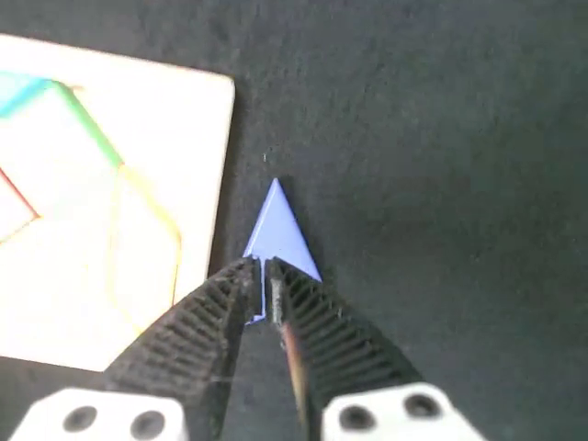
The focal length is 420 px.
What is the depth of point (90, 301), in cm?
16.8
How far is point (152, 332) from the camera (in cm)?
9.7
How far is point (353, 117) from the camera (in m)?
0.156
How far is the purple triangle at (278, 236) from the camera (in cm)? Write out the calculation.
Actual size ≈ 2.5 cm
Endpoints: (243, 252), (299, 228)
Apparent size = sqrt((299 - 243)^2 + (252 - 228)^2) = 61 px
Distance from the camera = focal length * actual size / apparent size = 420 * 2.5 / 61 = 17.2 cm
